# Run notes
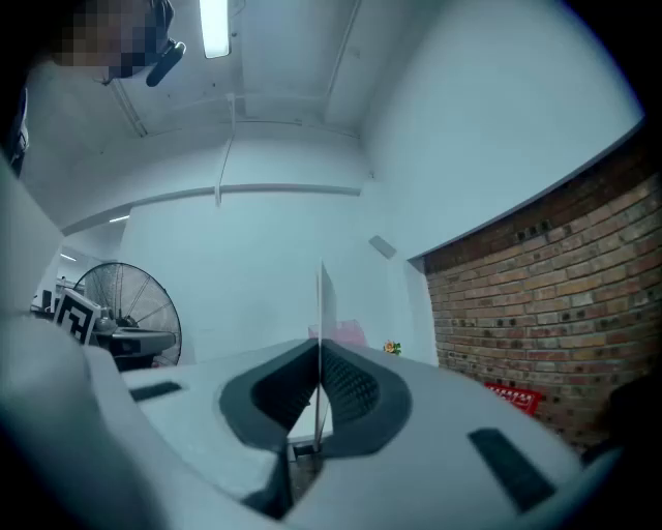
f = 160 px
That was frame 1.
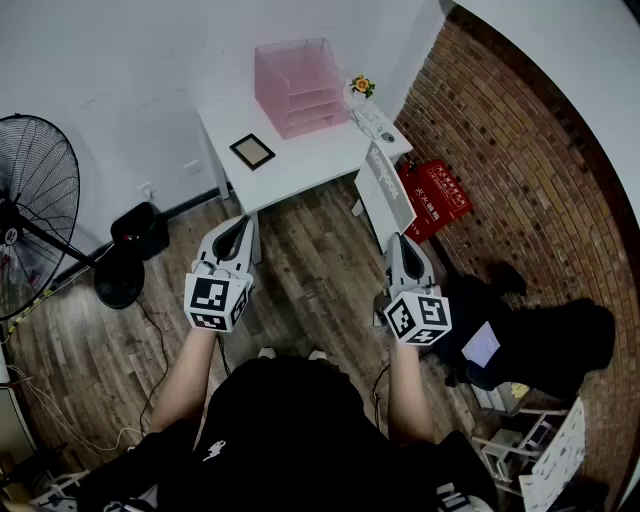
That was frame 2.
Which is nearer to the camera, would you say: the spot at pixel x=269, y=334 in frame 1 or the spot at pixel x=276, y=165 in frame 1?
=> the spot at pixel x=269, y=334 in frame 1
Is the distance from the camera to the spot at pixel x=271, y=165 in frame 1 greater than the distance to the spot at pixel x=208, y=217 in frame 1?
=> yes
